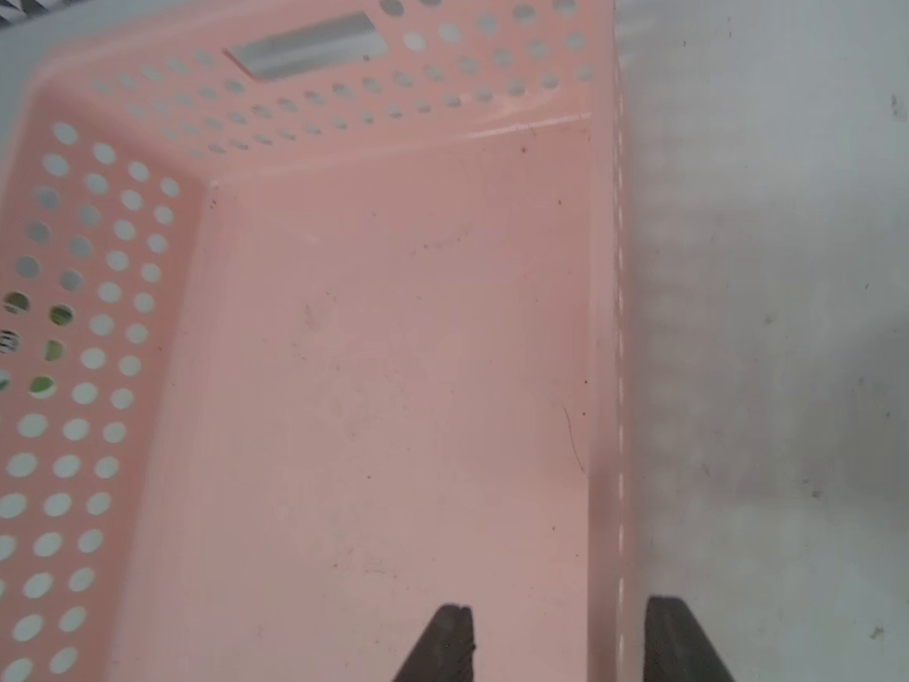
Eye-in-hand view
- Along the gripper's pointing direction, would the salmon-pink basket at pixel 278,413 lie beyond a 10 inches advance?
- No
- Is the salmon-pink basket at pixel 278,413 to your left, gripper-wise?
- Yes
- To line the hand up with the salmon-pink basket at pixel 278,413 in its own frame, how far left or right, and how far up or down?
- 4.5 inches to the left and 2.0 inches down
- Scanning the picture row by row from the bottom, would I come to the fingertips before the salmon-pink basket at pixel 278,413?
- Yes
